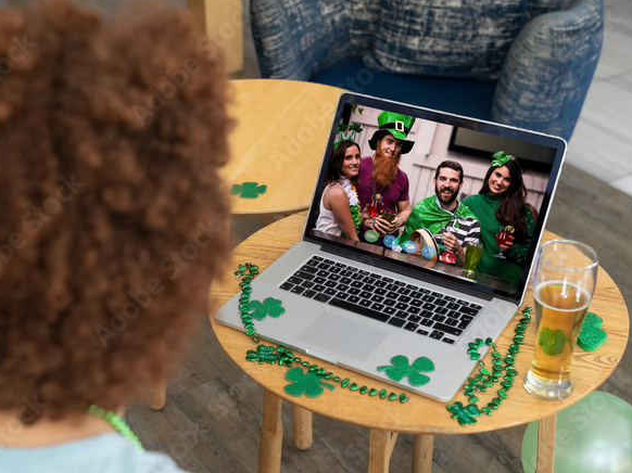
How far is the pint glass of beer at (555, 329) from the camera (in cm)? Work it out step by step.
Opposite edges: (572, 240), (540, 399)
True size ≈ 22.1 cm
Size in pixels = √((572 − 540)² + (399 − 240)²) = 162 px
Focal length ≈ 880 px
Distance = focal length × true size ÷ size in pixels = 880 × 22.1 ÷ 162 = 120.0 cm
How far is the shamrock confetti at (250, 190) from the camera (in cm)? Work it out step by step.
Opposite edges: (230, 189), (266, 190)
True size ≈ 6.9 cm
Size in pixels = √((266 − 230)² + (190 − 189)²) = 36 px
Distance = focal length × true size ÷ size in pixels = 880 × 6.9 ÷ 36 = 168.7 cm
